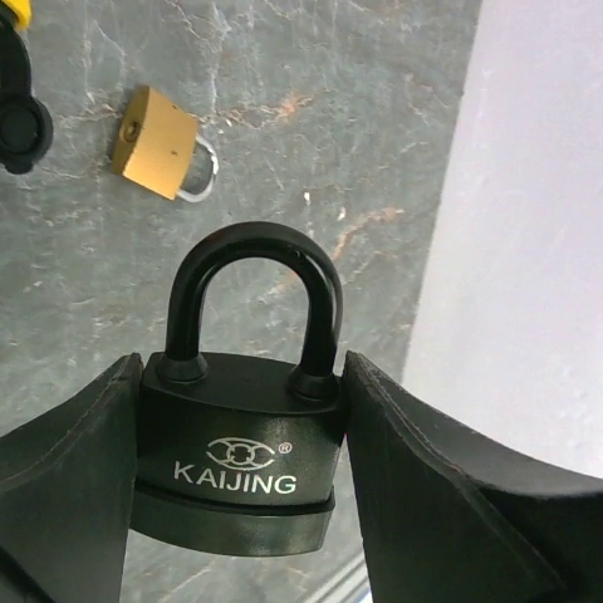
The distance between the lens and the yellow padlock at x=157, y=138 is 8.5in.
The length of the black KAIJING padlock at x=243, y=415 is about 3.1in.
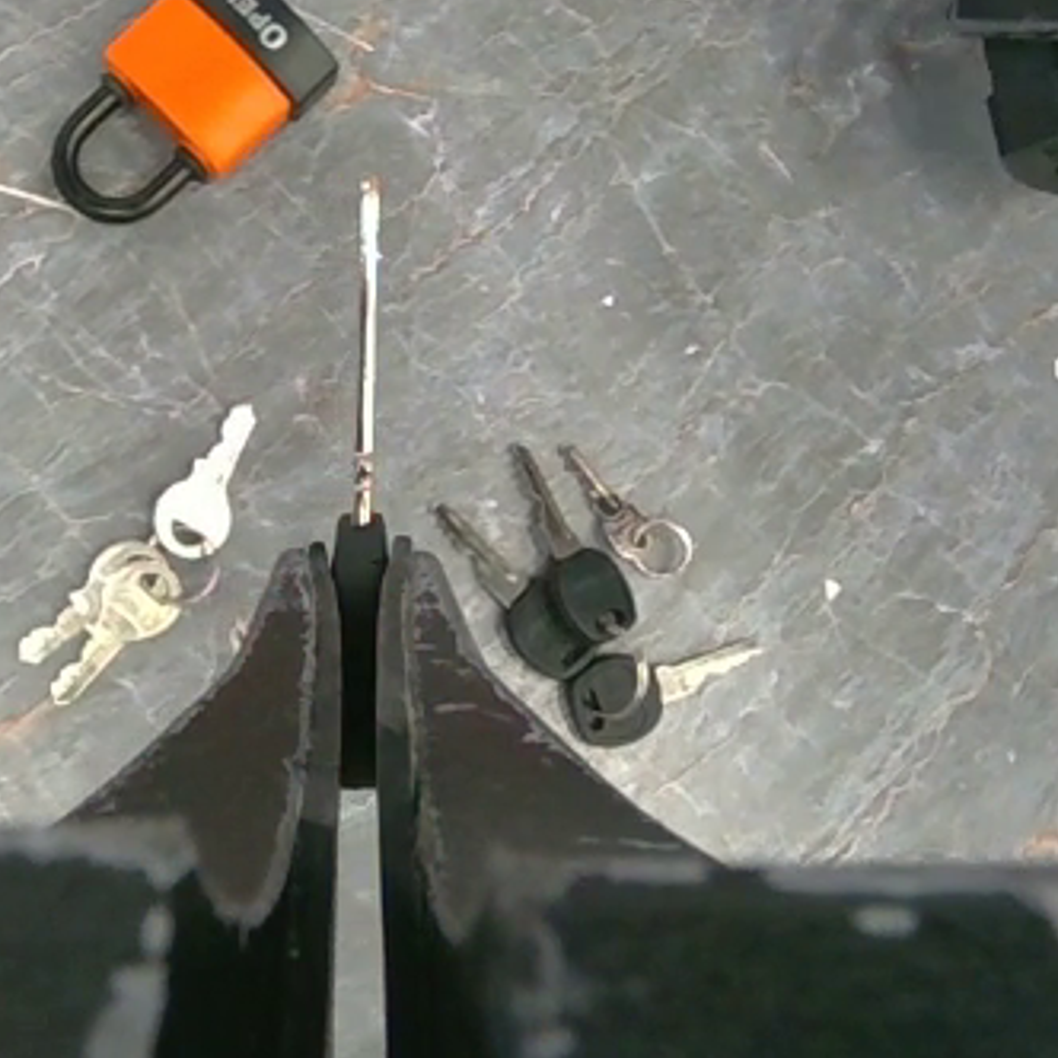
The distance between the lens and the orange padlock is 13.3in.
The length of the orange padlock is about 2.8in.
